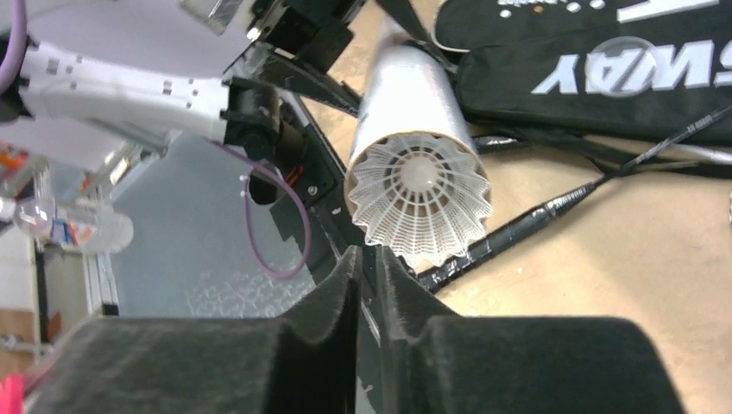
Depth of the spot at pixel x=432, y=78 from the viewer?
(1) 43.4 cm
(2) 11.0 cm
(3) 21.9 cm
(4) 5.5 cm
3
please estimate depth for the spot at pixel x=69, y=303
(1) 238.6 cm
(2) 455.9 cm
1
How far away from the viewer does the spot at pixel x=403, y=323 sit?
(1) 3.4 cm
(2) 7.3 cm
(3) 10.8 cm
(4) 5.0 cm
2
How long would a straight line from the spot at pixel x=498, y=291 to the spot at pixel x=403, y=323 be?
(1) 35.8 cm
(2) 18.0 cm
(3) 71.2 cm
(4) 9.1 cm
1
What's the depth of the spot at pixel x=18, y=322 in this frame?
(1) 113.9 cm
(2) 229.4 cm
2
